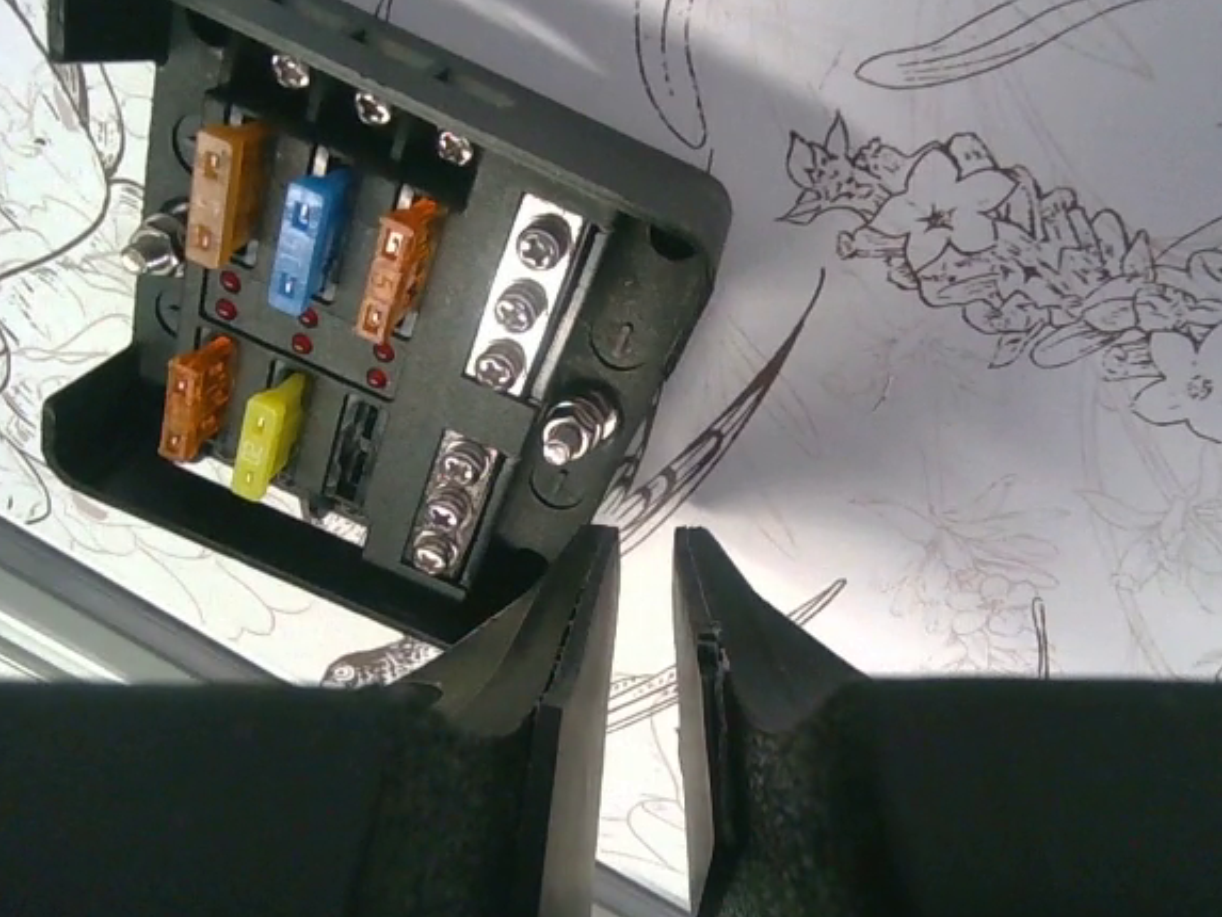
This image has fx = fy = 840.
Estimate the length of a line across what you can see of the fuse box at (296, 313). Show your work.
True size ≈ 8.9 cm
Edges: (191, 536), (424, 43)
Apparent size = √((424 - 191)² + (536 - 43)²) = 545 px
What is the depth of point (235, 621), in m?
0.20
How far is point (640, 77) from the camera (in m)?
0.12
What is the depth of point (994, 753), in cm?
3.3
